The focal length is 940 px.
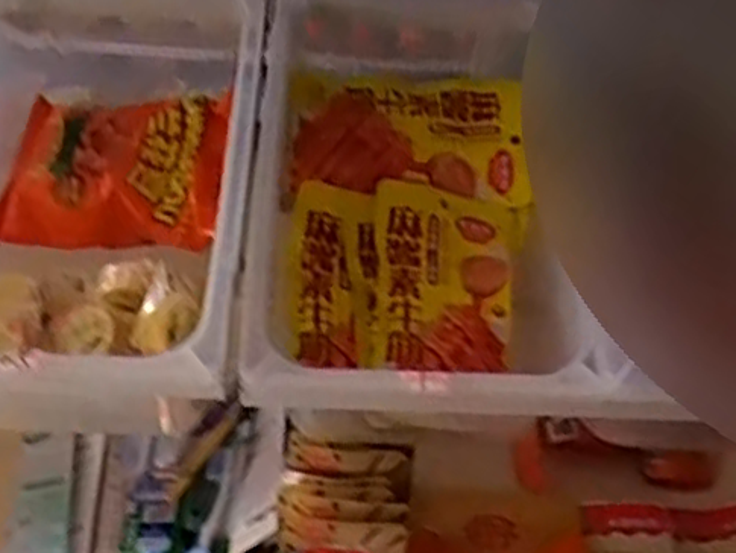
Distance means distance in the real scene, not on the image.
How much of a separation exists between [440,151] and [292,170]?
0.107 metres

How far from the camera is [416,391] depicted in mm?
485

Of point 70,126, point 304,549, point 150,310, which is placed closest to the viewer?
point 150,310

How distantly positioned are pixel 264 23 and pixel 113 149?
5.47 inches

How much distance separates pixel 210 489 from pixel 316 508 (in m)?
0.156

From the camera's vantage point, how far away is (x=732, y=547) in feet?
2.560

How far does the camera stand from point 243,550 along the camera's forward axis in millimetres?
656

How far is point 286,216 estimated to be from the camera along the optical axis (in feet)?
2.051

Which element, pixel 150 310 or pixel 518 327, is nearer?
pixel 150 310

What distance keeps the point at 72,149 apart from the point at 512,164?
1.027 ft

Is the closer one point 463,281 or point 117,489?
point 463,281

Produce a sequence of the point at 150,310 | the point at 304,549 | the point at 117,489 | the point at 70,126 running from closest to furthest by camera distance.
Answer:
the point at 150,310 < the point at 304,549 < the point at 70,126 < the point at 117,489

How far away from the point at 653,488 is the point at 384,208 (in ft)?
1.324

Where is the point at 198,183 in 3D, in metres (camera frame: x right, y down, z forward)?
(-0.116, -0.064, 0.642)

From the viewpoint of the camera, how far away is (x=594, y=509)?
79.8 cm

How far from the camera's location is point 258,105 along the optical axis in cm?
60.1

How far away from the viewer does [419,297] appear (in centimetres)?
60.9

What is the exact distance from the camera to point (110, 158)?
2.144ft

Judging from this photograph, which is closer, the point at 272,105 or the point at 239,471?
the point at 272,105

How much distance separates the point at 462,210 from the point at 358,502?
21.1 centimetres

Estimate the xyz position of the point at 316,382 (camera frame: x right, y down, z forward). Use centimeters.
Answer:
(-2.7, 5.5, 49.3)

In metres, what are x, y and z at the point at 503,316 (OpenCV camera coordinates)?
(0.090, 0.027, 0.624)

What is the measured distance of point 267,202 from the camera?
0.575 metres
